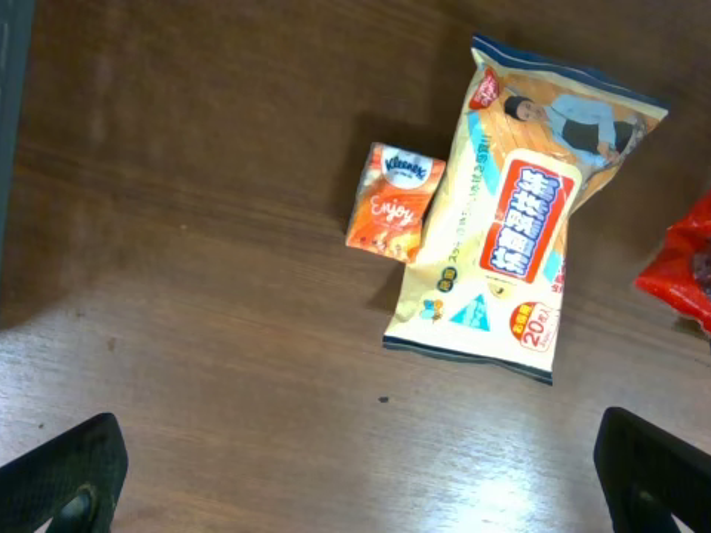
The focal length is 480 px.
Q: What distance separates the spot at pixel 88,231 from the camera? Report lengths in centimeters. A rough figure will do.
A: 35 cm
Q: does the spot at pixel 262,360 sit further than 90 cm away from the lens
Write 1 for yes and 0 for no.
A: 0
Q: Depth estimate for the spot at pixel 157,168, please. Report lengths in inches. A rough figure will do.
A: 14 in
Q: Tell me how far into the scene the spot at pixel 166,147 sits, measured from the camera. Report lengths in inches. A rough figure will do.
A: 14 in
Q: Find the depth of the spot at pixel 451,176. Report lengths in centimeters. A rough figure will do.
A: 33 cm
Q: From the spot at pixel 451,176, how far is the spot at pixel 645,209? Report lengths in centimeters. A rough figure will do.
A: 17 cm
